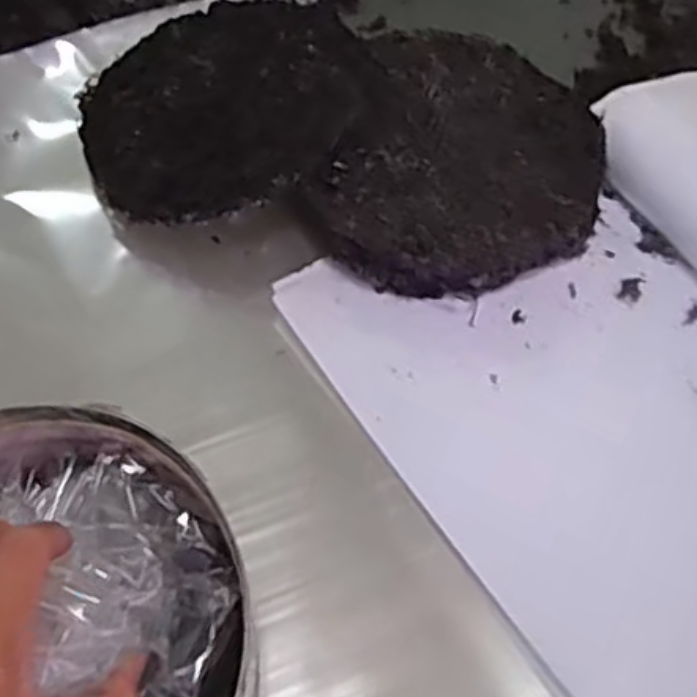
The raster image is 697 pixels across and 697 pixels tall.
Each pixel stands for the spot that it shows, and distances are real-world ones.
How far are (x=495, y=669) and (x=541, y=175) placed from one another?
0.934ft

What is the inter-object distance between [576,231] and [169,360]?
0.866 feet

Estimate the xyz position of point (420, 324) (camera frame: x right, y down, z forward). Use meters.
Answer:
(0.042, -0.017, 0.544)

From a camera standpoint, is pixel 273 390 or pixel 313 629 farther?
pixel 273 390

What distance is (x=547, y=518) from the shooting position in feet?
1.64

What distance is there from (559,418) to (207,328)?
0.697ft

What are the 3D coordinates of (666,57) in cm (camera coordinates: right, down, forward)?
(25.4, -23.5, 70.3)

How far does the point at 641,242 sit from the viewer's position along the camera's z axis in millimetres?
592

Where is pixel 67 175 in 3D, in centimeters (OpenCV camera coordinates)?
(-19.4, -11.9, 59.3)

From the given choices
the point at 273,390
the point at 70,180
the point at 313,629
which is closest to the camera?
the point at 313,629

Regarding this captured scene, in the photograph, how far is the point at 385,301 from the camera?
1.815 feet

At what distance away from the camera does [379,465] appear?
19.58 inches

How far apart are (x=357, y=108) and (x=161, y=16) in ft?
0.66

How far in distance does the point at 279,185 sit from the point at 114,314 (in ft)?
0.43

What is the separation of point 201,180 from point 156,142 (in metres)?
0.05

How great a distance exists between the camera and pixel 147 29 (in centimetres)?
64.3

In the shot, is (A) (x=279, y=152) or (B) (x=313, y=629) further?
(A) (x=279, y=152)

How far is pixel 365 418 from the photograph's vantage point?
1.675 ft

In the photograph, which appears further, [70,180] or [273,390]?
[70,180]

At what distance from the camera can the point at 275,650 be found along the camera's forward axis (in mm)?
463

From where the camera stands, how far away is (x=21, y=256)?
0.56 metres

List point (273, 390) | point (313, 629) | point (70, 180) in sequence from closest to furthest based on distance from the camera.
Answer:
point (313, 629) → point (273, 390) → point (70, 180)

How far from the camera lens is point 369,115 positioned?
554mm
